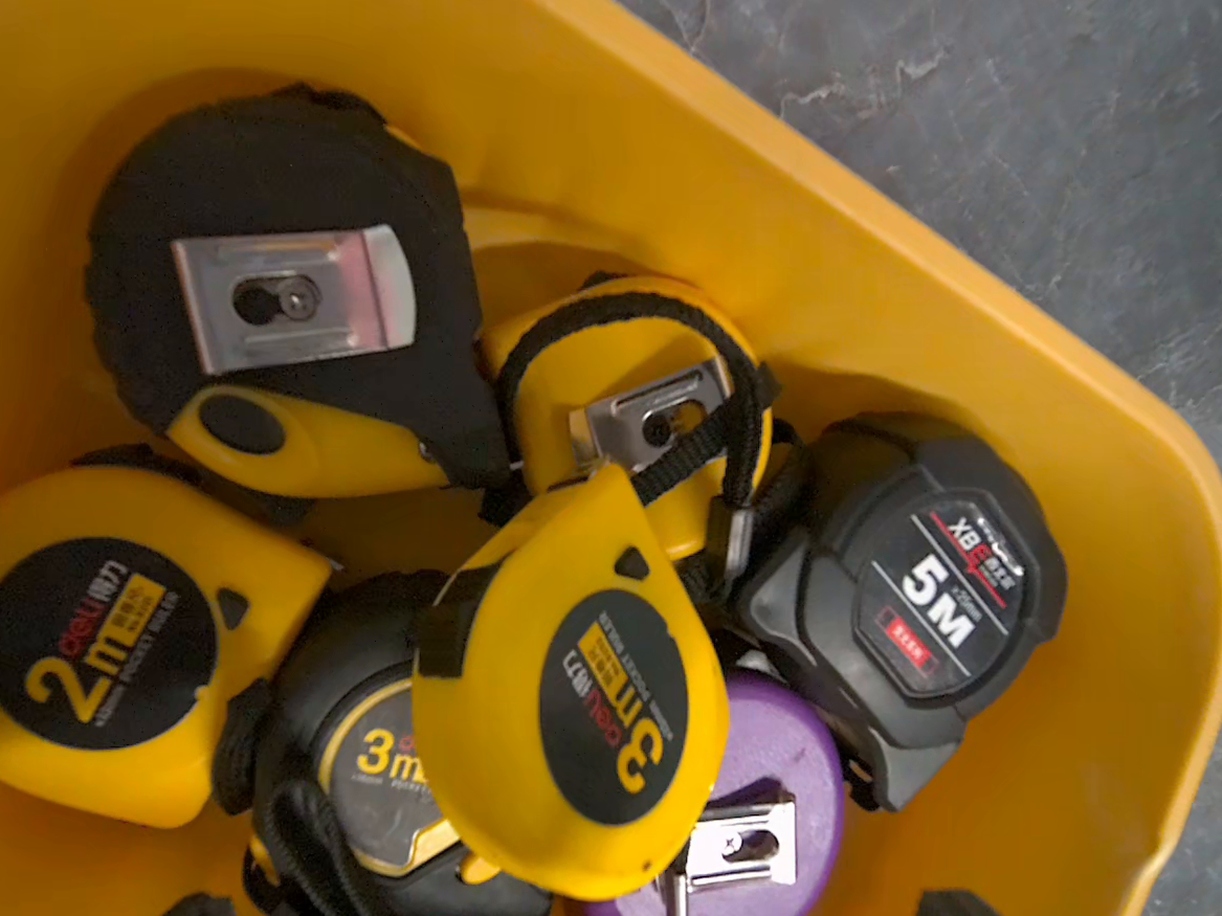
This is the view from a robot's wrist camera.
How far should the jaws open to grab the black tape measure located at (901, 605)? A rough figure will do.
60 mm.
